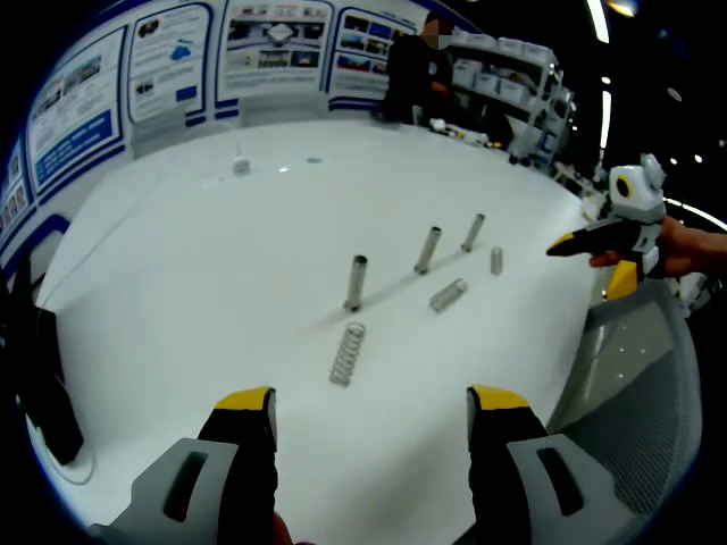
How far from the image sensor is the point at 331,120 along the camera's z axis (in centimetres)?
95.8

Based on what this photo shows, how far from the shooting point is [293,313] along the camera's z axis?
20.8 cm

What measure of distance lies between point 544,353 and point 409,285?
18.0 cm

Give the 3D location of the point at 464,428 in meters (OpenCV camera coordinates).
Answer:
(0.076, 0.118, 0.152)

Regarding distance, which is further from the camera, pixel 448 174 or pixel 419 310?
pixel 448 174

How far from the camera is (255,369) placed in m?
0.164

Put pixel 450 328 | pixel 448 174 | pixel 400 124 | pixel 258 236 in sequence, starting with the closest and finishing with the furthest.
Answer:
pixel 450 328 → pixel 258 236 → pixel 448 174 → pixel 400 124

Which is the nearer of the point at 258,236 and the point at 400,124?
the point at 258,236

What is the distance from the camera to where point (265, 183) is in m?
0.384

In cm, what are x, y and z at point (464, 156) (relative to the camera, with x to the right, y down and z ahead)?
(38.8, -49.0, 82.7)

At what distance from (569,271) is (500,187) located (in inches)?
14.49

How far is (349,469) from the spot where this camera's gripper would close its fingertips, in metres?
0.072

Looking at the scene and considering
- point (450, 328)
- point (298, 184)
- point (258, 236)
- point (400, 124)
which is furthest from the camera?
point (400, 124)

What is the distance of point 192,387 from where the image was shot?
0.139m

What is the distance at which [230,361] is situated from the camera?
163 mm

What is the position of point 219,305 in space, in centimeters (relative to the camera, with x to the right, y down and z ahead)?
(-14.0, 2.7, 19.8)

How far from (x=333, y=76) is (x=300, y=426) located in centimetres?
250.5

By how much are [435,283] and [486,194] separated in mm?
400

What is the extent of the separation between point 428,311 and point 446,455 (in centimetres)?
13.8

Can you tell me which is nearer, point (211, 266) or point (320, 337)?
point (320, 337)

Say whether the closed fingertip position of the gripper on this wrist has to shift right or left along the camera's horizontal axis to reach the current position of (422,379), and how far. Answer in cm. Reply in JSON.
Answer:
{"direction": "right", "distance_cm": 4.1}

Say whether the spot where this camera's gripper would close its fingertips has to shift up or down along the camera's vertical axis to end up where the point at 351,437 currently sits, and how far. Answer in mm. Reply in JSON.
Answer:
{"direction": "down", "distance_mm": 52}

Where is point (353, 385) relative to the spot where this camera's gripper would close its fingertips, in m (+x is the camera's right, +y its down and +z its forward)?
(-0.014, 0.023, 0.055)

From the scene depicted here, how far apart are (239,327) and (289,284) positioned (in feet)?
0.220

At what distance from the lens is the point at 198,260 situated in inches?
9.13

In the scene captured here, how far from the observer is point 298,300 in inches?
8.63

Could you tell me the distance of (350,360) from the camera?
18.5 cm
